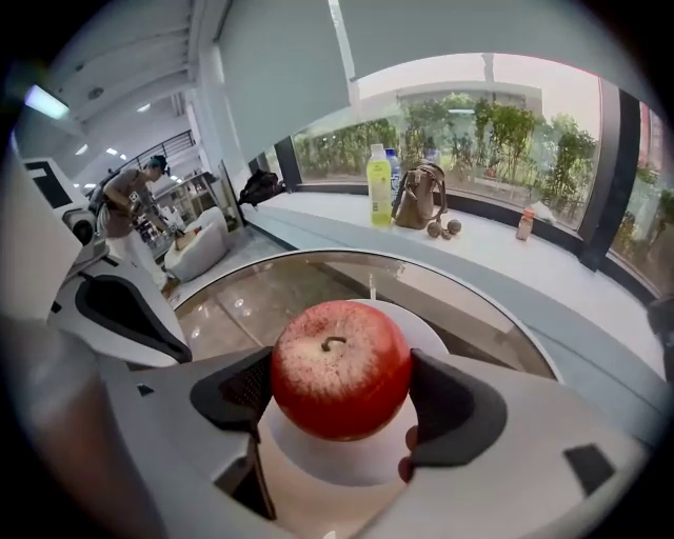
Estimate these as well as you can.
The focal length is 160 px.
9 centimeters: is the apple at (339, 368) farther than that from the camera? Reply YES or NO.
NO

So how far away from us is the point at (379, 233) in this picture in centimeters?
About 48.6 centimeters from the camera.

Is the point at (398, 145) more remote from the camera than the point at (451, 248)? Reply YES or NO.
YES

